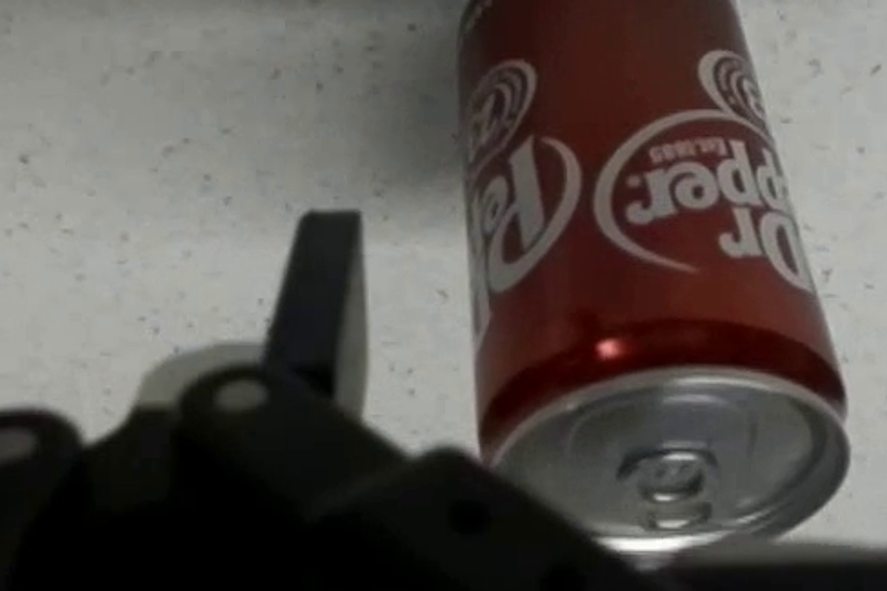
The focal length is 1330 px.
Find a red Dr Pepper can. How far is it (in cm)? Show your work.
Position in the image: (622, 140)
Edge pixels: (470, 250), (798, 228)
Span in pixels = √((798 − 470)² + (250 − 228)²) = 329 px
Real span ≈ 5.3 cm
Distance from the camera = focal length × real span / span in pixels = 1330 × 5.3 / 329 = 21.4 cm
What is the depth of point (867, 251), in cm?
33.0
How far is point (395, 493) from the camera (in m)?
0.092
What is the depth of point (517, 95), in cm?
23.1
